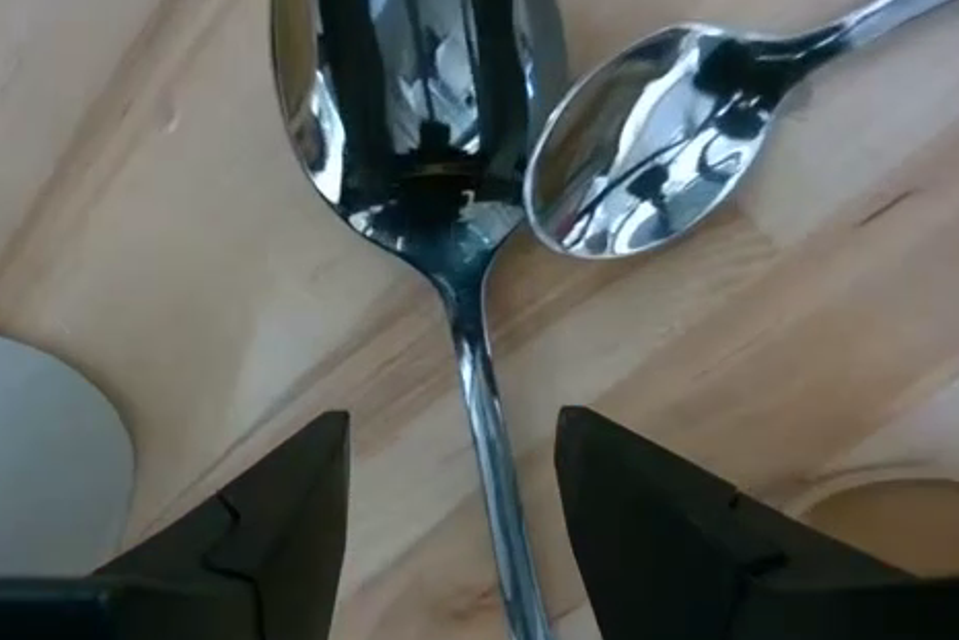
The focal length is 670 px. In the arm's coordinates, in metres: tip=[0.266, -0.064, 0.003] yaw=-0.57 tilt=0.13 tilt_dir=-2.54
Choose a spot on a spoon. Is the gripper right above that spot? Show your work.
Spoon: pixel (657, 130)
Where the gripper would land: (454, 391)
Offset right in the picture ~ 0.027 m
Offset up in the picture ~ 0.047 m
Picture right, in the arm's axes = (cos(yaw), sin(yaw)) = (cos(-0.57), sin(-0.57)) = (0.842, -0.540)
Picture up, in the arm's axes = (-sin(yaw), cos(yaw)) = (0.540, 0.842)
Move = offset right * picture right + offset up * picture up = 0.027 * (0.842, -0.540) + 0.047 * (0.540, 0.842) = (0.048, 0.025) m
New position = tip + move = (0.266, -0.064) + (0.048, 0.025) = (0.314, -0.039) m
Distance to move = sqrt(0.048**2 + 0.025**2) = 0.054 m
Lined up (within 0.02 m)? 0.054 >= 0.02, so no
